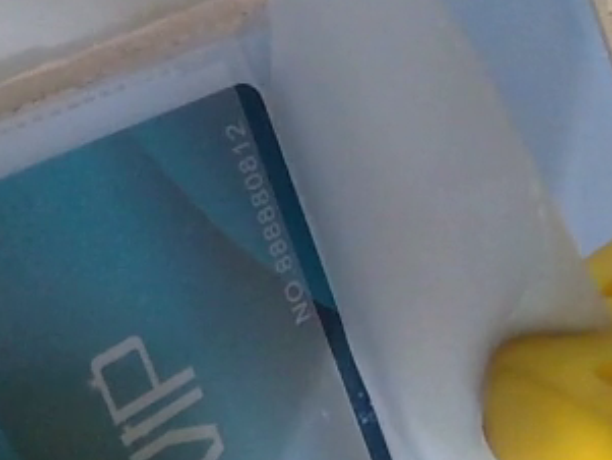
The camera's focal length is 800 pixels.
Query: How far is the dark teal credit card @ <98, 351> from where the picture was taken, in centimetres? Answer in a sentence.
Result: In this image, the depth of the dark teal credit card @ <98, 351> is roughly 9.2 cm.
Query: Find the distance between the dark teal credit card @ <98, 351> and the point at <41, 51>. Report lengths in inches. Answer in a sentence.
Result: From the dark teal credit card @ <98, 351> to the point at <41, 51> it is 1.5 in.
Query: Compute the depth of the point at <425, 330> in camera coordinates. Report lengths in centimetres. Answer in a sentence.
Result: From where the picture was taken, the point at <425, 330> is about 10.0 cm away.
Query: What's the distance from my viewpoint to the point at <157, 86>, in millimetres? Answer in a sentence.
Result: The distance between the lens and the point at <157, 86> is 102 mm.
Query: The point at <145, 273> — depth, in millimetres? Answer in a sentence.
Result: The point at <145, 273> has a depth from the camera of 96 mm.
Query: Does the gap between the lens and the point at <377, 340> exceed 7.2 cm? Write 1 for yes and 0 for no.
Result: 1
